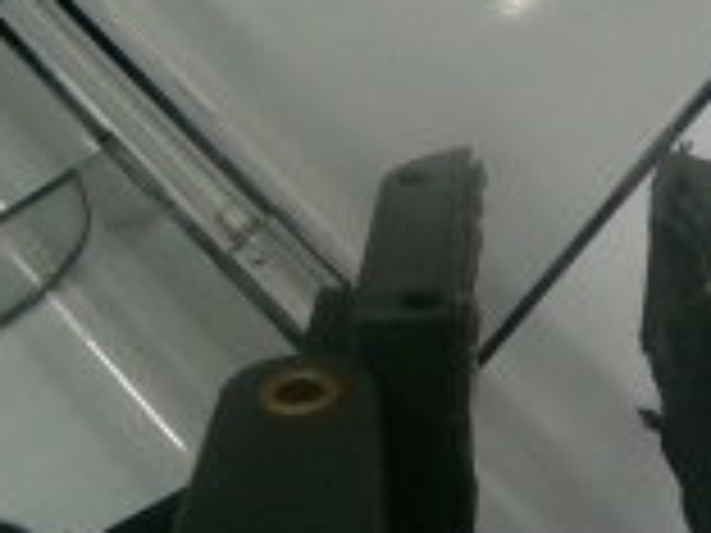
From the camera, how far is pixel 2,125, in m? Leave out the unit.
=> 0.17
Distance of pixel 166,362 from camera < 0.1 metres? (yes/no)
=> No
